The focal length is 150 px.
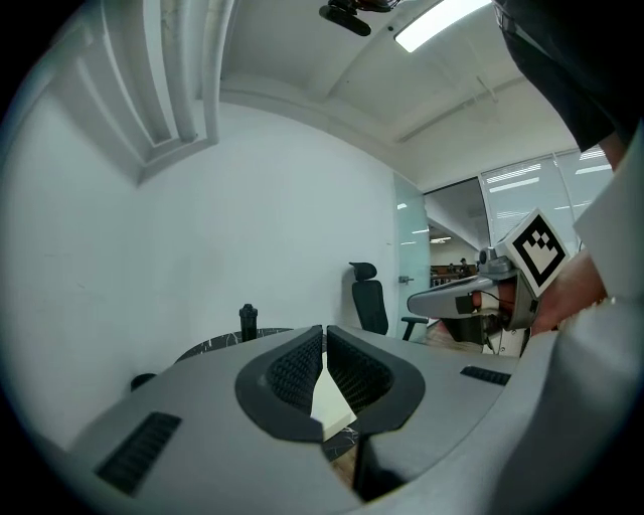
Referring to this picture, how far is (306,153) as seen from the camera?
1304mm

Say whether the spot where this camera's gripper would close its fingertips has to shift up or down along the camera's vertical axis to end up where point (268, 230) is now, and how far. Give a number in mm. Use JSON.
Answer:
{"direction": "up", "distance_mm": 257}

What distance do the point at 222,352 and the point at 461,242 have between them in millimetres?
5451

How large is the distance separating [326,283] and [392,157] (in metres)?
2.27

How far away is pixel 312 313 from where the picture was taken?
3.932 ft

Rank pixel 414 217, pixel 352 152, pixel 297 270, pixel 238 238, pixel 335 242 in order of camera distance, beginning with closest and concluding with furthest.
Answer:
1. pixel 238 238
2. pixel 297 270
3. pixel 335 242
4. pixel 352 152
5. pixel 414 217

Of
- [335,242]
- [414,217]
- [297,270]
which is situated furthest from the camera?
[414,217]

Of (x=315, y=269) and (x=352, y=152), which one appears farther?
(x=352, y=152)

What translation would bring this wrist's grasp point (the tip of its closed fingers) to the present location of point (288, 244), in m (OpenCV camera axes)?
(-0.280, -0.156, 1.039)

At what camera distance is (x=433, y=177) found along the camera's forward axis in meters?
2.08

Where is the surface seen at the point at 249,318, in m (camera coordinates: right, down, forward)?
(-0.357, 0.289, 0.659)

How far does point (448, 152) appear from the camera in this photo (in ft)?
5.85

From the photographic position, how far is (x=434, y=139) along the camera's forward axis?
1.78 m

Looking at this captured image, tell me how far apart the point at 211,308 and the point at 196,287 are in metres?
0.17

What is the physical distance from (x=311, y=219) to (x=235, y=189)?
0.64m

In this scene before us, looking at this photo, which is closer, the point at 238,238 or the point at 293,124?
the point at 238,238

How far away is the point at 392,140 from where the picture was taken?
2.03m

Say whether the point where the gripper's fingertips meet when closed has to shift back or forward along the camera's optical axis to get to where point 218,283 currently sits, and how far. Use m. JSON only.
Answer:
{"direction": "forward", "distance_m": 0.787}

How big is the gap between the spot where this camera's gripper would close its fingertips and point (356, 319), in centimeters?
144.0

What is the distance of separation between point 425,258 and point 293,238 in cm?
206.7

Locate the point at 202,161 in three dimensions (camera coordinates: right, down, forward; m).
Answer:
(-0.925, -0.743, 0.864)

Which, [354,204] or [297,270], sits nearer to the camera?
[297,270]

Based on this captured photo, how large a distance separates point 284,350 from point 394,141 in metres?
3.08

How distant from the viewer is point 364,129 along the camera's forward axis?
5.884ft

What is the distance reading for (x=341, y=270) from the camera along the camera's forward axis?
136.9 cm

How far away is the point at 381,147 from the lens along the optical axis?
195.6cm

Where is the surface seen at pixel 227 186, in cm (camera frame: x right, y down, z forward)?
(-70.9, -53.2, 95.8)
